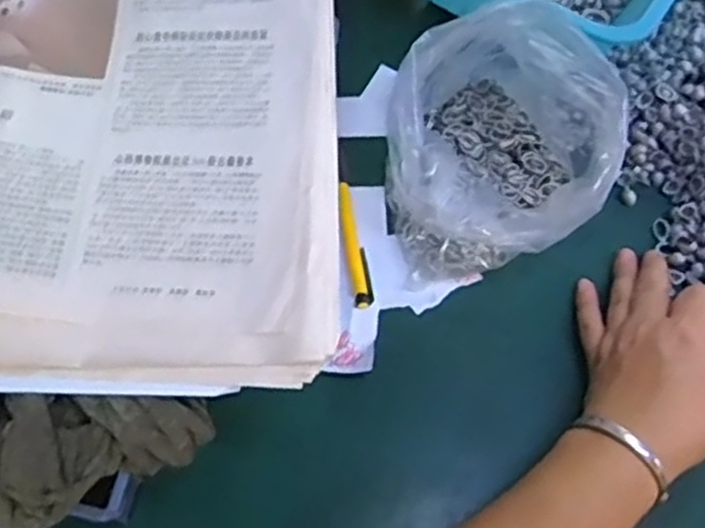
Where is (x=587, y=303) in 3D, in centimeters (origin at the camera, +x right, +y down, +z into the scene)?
(14.6, 2.5, 45.2)

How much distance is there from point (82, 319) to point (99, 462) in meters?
0.066

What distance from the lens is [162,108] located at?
15.21 inches

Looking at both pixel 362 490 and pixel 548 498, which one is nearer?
pixel 548 498

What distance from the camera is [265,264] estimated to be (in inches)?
13.76

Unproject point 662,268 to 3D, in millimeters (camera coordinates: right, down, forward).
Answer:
(197, 3, 464)

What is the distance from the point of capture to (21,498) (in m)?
0.325

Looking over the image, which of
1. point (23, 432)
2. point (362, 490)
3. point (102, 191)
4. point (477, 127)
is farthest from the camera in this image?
point (477, 127)

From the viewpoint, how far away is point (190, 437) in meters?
0.348

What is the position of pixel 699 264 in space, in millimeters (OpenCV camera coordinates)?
(225, 1, 472)

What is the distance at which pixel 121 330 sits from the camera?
341 millimetres

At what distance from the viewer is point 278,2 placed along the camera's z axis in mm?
394

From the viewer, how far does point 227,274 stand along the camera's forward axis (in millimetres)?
350

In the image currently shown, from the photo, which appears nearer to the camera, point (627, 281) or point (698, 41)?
point (627, 281)

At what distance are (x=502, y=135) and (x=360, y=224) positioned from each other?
115 millimetres

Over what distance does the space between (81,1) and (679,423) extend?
1.294 ft

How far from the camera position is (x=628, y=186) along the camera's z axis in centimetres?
50.1

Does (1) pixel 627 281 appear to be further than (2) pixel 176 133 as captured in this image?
Yes

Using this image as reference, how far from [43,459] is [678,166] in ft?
1.409

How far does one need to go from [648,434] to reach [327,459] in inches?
6.89

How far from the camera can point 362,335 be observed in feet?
1.453

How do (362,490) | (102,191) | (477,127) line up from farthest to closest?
1. (477,127)
2. (362,490)
3. (102,191)

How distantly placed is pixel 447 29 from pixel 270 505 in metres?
0.294
